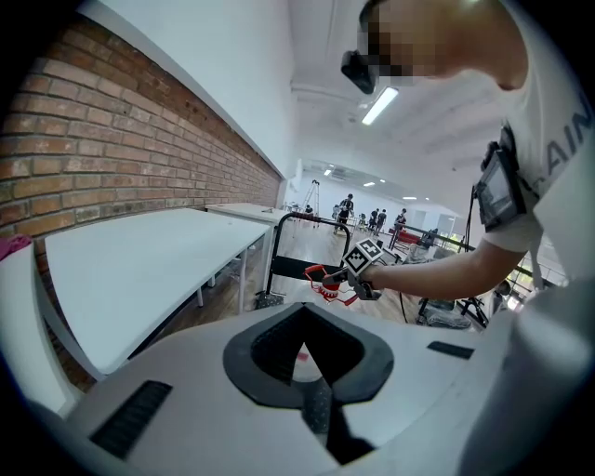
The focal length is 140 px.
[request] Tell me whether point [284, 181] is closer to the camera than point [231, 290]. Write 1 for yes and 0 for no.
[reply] 0
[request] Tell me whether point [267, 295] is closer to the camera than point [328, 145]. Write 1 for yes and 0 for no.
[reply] 1
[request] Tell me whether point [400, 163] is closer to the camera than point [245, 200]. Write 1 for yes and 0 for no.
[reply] 0
